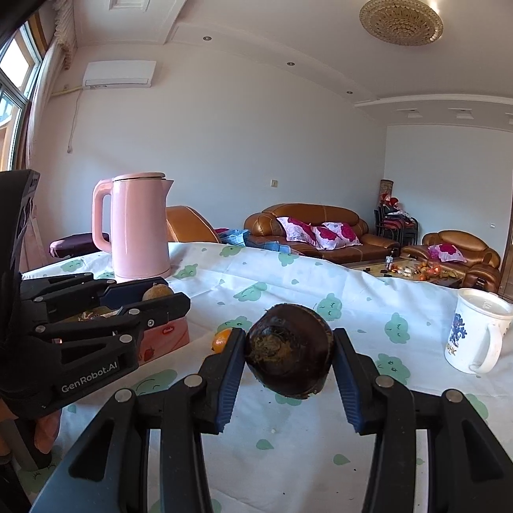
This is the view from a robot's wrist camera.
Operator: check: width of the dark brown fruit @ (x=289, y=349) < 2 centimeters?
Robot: no
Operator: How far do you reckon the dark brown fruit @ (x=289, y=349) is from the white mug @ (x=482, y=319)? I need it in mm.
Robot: 267
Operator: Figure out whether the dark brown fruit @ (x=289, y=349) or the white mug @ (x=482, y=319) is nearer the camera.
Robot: dark brown fruit
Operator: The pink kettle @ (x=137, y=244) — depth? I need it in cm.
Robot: 42.5
